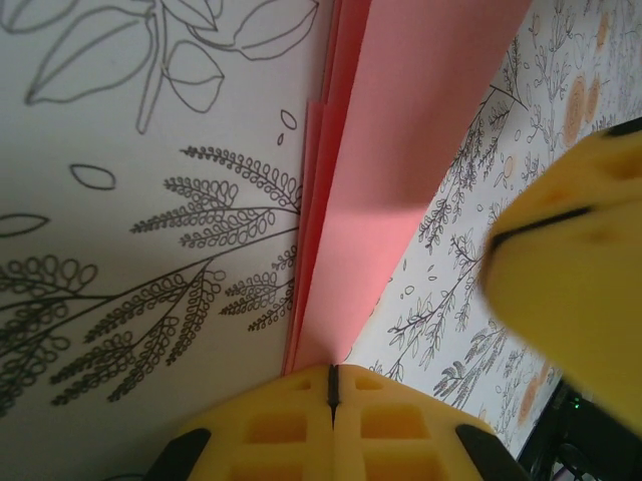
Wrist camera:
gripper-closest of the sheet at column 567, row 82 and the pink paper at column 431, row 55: The pink paper.
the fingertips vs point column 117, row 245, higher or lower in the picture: Lower.
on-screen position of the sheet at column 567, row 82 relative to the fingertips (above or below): Above.
